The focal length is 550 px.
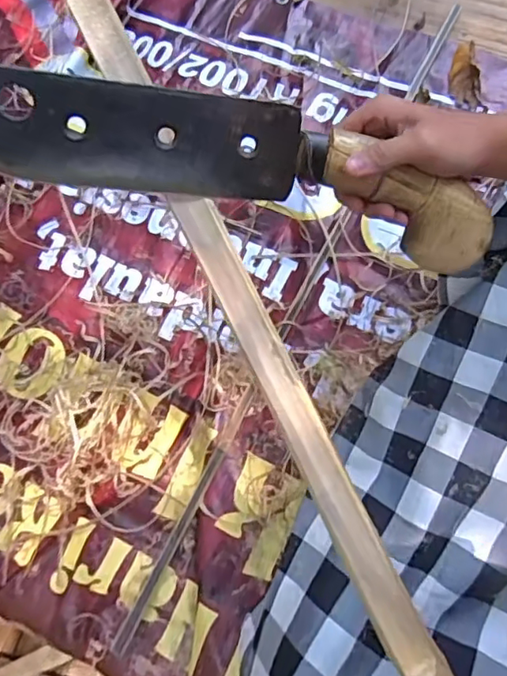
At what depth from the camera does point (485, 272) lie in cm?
44.6

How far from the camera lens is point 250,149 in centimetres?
35.7

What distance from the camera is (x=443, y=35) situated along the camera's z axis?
68.6cm

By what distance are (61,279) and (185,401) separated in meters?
0.235

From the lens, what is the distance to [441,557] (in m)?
0.414

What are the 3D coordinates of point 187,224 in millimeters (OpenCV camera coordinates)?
(-43, -81, 378)

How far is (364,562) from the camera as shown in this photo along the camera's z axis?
1.241 ft

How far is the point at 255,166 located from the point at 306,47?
499 millimetres

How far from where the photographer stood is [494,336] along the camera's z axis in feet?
1.434

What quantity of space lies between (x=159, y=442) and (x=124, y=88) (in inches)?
16.72

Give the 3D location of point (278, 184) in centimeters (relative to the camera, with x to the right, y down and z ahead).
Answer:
(1.8, -10.8, 37.1)

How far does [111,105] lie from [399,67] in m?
0.529

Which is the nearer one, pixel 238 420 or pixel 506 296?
pixel 506 296

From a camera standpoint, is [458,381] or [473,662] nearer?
[473,662]

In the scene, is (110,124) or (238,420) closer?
(110,124)

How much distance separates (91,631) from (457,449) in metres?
0.428

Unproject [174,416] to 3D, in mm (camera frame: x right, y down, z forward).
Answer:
(-83, 77, 671)

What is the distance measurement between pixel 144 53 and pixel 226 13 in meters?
0.140

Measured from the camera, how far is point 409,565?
43.4 centimetres

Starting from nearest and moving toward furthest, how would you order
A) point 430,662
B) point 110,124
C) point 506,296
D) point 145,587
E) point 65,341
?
point 110,124 < point 430,662 < point 506,296 < point 145,587 < point 65,341

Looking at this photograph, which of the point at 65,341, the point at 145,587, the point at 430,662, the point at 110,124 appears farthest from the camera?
the point at 65,341

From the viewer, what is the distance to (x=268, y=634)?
1.584ft

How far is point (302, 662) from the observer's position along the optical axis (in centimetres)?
44.3
